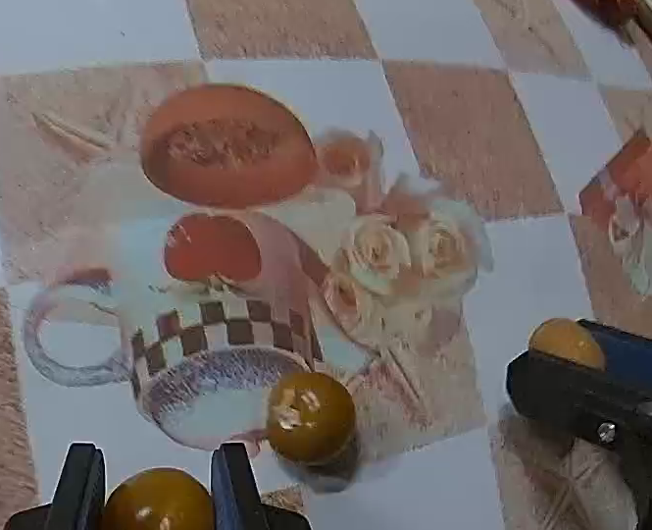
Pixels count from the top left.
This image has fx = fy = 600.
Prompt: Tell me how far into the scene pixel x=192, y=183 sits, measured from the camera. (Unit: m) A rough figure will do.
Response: 0.16

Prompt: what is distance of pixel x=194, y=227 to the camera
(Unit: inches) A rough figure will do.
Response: 6

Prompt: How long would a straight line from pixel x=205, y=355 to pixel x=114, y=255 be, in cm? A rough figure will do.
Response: 4

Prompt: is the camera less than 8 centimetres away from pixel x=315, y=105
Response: No

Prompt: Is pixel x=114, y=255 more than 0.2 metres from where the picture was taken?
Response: No

